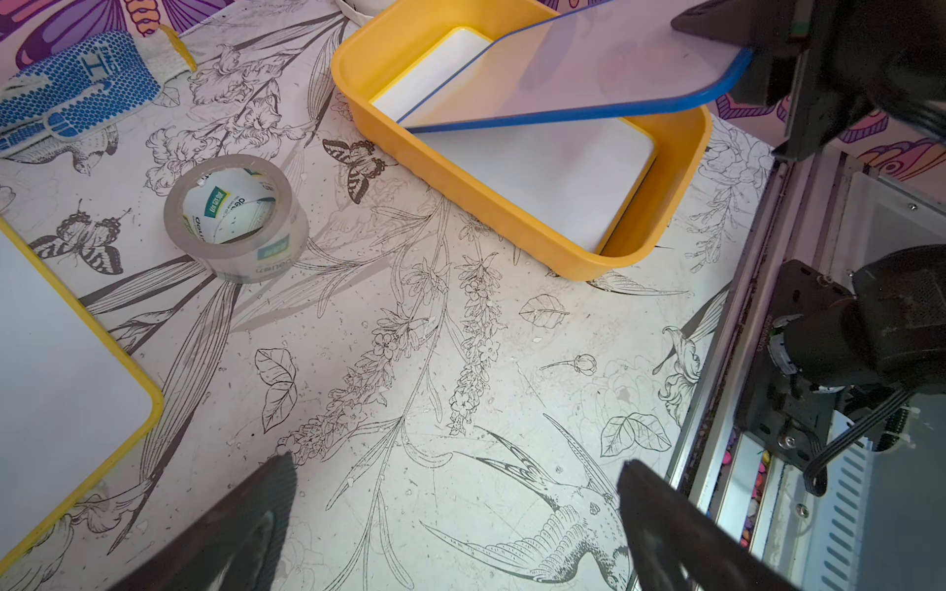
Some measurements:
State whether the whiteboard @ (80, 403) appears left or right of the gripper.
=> left
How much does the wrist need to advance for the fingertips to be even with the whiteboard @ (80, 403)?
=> Looks like 13.7 cm.
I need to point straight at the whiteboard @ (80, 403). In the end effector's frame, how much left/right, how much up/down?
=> You'd move 30.4 cm to the left and 11.0 cm down.
